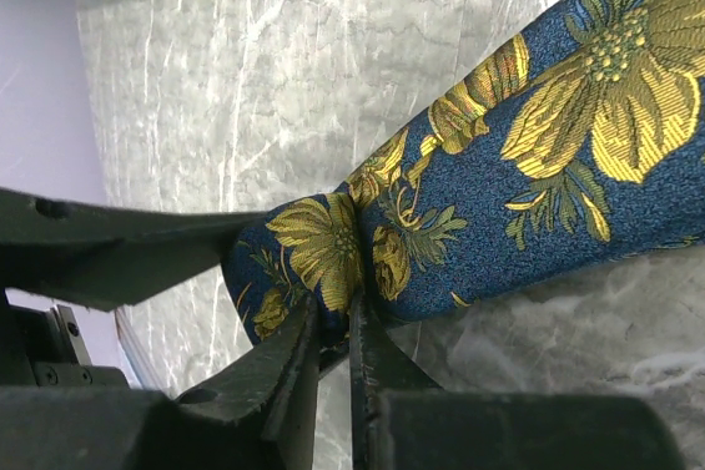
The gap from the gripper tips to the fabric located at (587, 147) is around 0.087 m.
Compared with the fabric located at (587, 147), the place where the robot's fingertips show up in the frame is lower.
